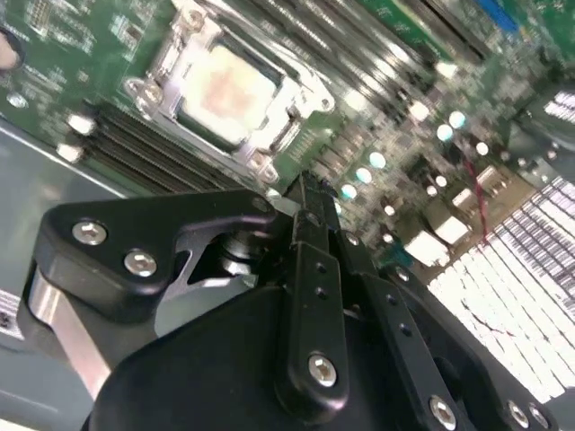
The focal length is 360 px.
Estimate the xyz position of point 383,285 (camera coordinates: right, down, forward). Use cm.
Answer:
(2.7, 2.0, 9.8)

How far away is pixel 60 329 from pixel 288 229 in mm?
68

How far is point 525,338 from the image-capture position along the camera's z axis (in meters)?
0.160

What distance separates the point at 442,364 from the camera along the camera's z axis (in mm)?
96

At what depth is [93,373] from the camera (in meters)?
0.064

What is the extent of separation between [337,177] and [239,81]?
84mm

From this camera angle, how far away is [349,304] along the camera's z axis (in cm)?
10.0

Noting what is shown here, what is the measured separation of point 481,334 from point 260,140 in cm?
15.7

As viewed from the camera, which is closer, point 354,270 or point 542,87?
point 354,270

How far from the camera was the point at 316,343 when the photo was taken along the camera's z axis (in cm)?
6.7

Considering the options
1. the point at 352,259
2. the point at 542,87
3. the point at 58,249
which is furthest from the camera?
the point at 542,87

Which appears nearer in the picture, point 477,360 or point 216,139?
point 477,360

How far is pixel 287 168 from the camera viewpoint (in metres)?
0.225

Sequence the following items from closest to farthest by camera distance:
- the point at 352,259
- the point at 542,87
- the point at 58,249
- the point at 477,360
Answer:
the point at 58,249, the point at 477,360, the point at 352,259, the point at 542,87

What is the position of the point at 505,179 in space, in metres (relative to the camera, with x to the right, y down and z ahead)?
(0.130, -0.021, 0.210)

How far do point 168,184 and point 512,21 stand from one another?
8.23 inches

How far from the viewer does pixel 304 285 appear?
8.2 centimetres

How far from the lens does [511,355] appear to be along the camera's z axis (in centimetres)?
16.1

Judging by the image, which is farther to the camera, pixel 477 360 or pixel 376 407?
pixel 477 360

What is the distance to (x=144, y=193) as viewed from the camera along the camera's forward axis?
0.234 metres

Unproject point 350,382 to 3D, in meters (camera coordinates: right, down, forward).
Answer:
(0.013, 0.034, 0.070)

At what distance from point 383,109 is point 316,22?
0.060m

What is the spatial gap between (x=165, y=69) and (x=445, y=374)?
18.7 centimetres
